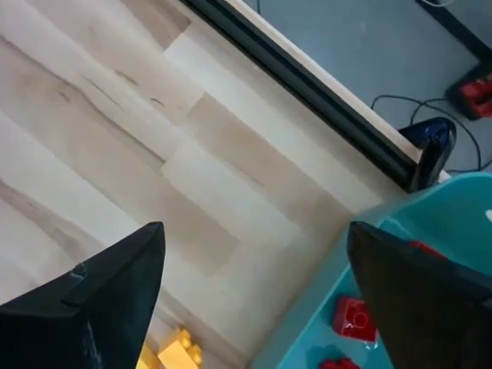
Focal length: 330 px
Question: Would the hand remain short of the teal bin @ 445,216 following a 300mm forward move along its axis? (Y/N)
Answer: N

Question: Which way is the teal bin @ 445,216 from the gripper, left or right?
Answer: right

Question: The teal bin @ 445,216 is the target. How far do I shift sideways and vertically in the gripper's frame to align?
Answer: right: 166mm; down: 68mm

